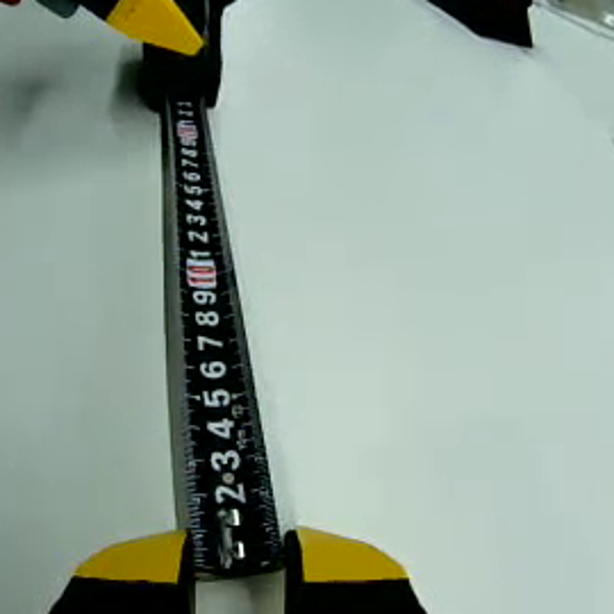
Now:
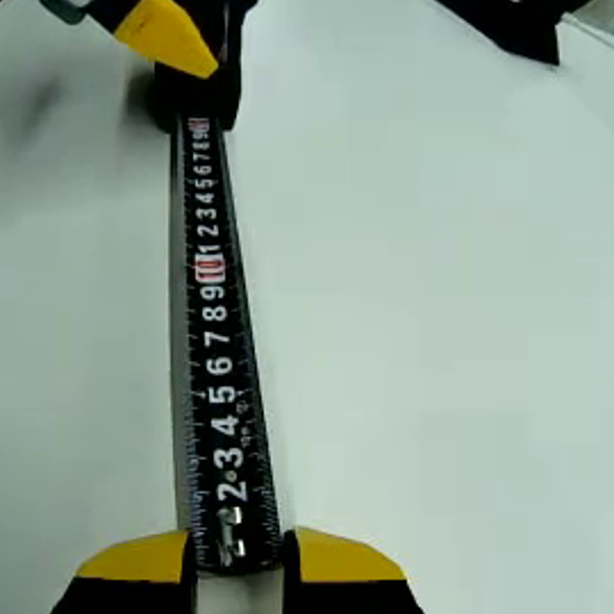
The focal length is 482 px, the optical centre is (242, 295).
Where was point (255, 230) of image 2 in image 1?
[240, 198]
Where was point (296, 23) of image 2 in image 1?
[280, 18]
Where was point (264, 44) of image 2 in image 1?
[247, 39]
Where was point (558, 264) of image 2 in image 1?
[532, 227]
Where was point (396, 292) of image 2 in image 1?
[374, 250]
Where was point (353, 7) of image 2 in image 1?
[335, 1]
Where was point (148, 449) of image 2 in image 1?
[141, 391]
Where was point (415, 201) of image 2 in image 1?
[391, 171]
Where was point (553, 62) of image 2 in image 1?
[527, 45]
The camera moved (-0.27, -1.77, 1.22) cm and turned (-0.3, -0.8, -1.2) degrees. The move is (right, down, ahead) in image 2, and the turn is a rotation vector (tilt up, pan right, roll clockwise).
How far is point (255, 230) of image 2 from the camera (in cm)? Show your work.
Match in image 1: (240, 198)
Lens distortion: small
Corrected for the turn = (240, 198) rotated by (0.3, 0.8, 1.2) degrees = (249, 195)
Disparity in y = 195 - 230 = -35 px
Pixels from centre = 195 - 295 = -100 px
Depth = (focal length * move down - pixels from centre * move ahead) / disparity = (482 * (-1.77) - (-100) * 1.22) / (-35) = (-853.14 - (-122)) / (-35) = -731.14 / (-35) = 20.9 cm
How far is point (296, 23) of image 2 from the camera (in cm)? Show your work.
Match in image 1: (280, 18)
Lens distortion: too large to triangulate
Depth by eye: about 36.5 cm
